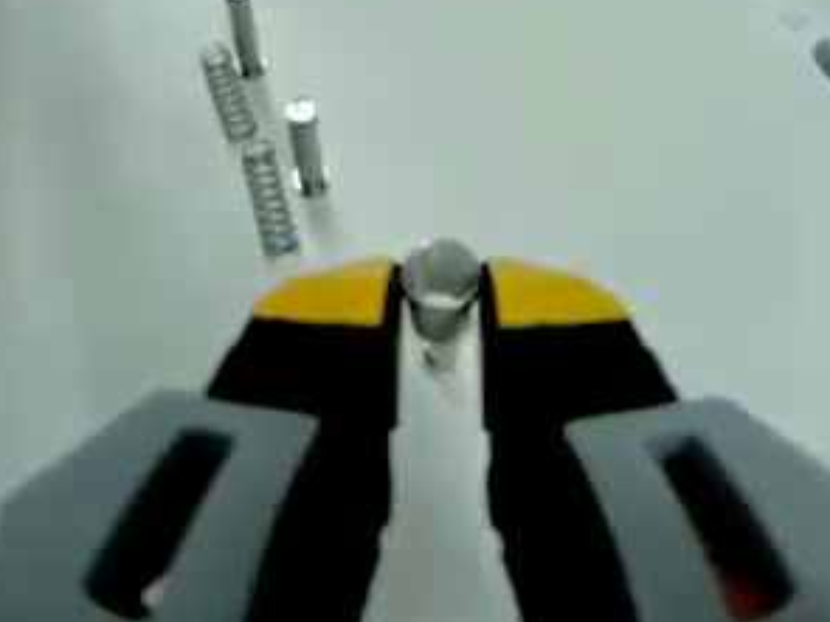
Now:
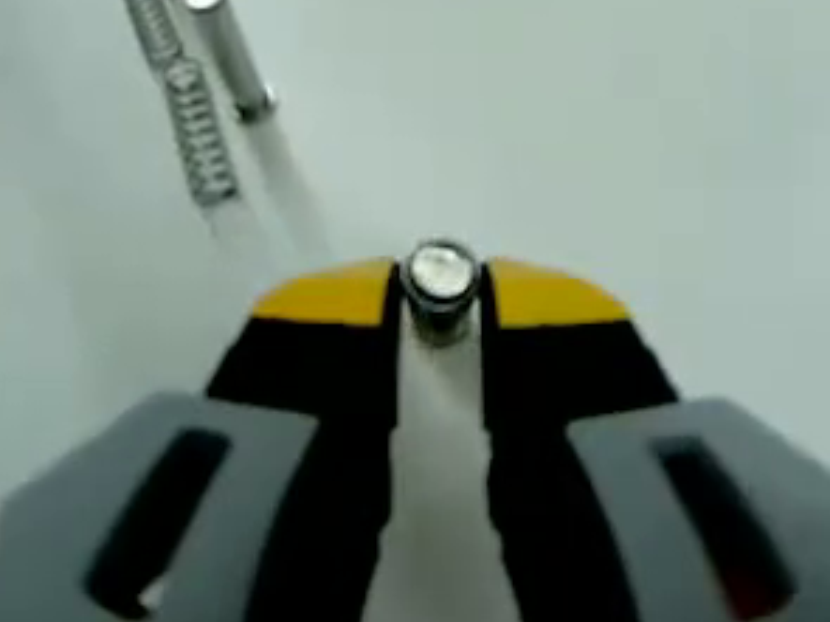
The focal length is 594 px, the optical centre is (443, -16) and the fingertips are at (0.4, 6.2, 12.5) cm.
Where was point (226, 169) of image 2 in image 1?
[288, 229]
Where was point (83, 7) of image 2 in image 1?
[158, 63]
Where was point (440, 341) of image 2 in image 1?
[440, 342]
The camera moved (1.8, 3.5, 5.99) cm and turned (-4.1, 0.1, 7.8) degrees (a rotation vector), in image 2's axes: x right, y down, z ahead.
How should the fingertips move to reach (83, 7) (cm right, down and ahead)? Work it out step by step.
In image 1: (158, 63)
Lens distortion: too large to triangulate
Estimated depth ~ 22.4 cm
Right of the camera ~ -15.6 cm
Down from the camera ~ 1.0 cm
Offset = (right, down, depth) - fingertips = (-15.6, 1.0, 22.4) - (0.4, 6.2, 12.5) = (-16.0, -5.2, 9.9) cm
Would closing now pinch that exact spot? no
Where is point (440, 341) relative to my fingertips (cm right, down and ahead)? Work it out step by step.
In image 1: (440, 342)
Lens distortion: too large to triangulate
Estimated depth ~ 13.6 cm
Right of the camera ~ -0.1 cm
Down from the camera ~ 9.4 cm
Offset = (right, down, depth) - fingertips = (-0.1, 9.4, 13.6) - (0.4, 6.2, 12.5) = (-0.5, 3.2, 1.1) cm
Would closing now pinch that exact spot? no
